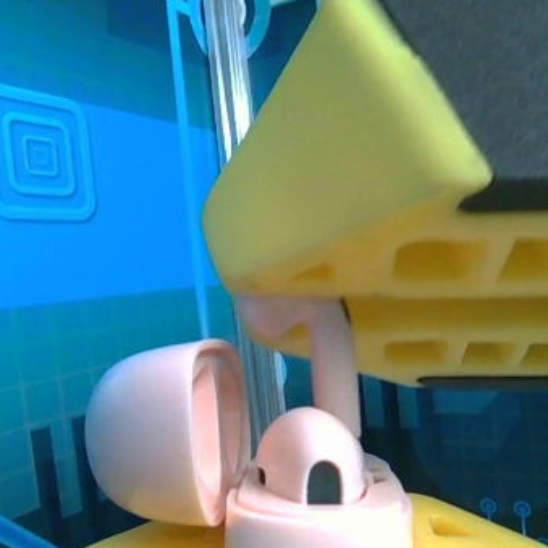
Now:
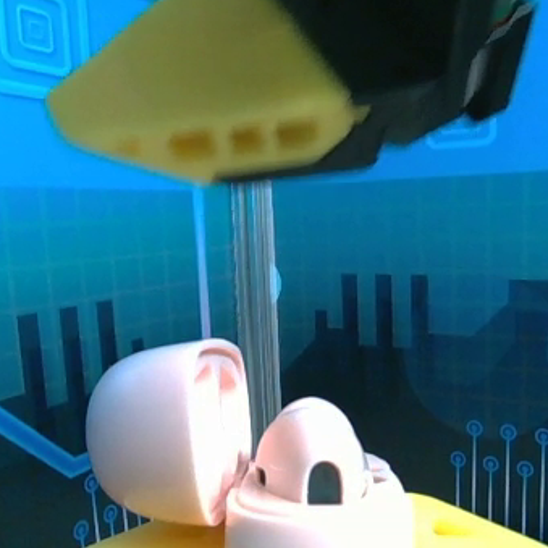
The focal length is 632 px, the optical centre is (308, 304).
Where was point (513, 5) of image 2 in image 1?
moved
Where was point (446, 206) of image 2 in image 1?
hidden
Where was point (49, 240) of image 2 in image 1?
[59, 352]
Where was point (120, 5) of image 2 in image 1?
[119, 122]
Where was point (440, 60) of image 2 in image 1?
moved
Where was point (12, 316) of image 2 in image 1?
[25, 431]
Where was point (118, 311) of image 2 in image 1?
hidden
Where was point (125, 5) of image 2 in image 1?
[123, 121]
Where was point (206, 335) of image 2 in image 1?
hidden
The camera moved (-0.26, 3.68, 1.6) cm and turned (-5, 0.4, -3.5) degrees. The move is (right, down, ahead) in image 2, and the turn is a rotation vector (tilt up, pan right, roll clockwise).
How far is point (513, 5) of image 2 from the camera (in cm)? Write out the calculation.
In image 1: it moved, so can't triangulate
Depth ~ 12.5 cm
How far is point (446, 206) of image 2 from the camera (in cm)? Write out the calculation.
In image 1: hidden, so can't triangulate
Depth ~ 67.7 cm
